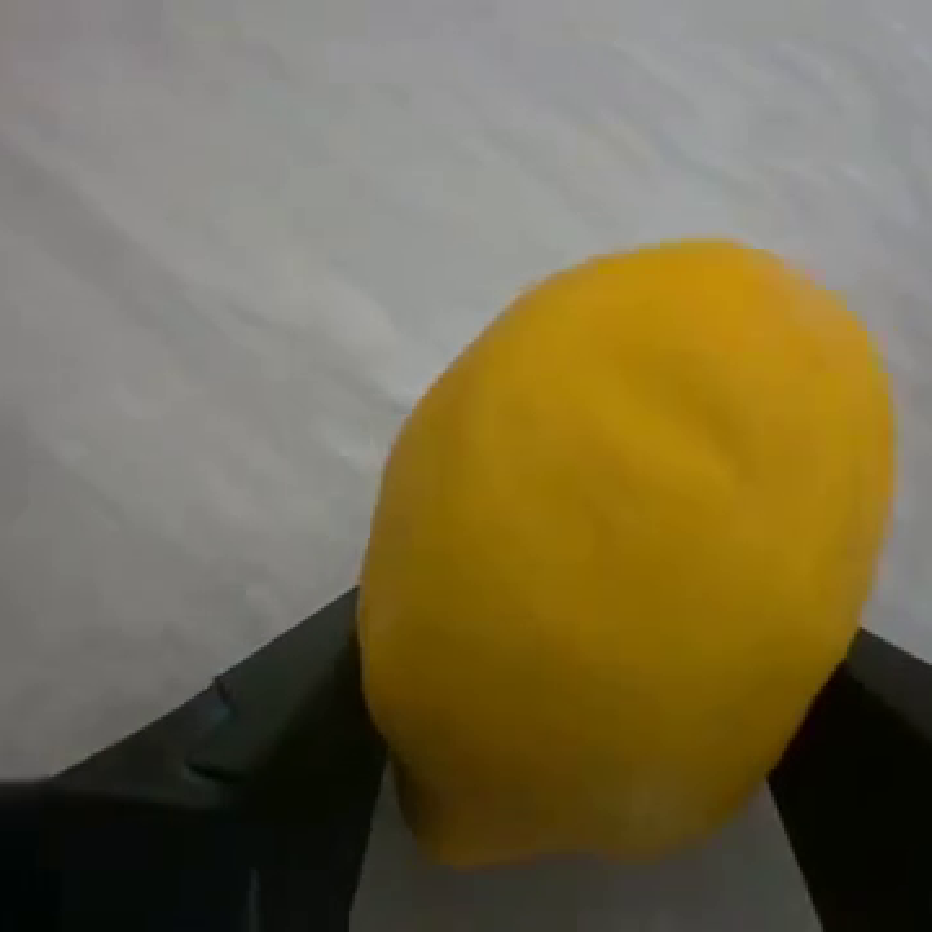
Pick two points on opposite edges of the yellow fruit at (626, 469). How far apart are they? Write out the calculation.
True span ≈ 5.4 cm
Endpoints: (626, 255), (626, 853)
Span in the image = 853 - 255 = 598 px
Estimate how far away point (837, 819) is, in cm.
8.1
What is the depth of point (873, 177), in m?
0.128
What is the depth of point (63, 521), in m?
0.112
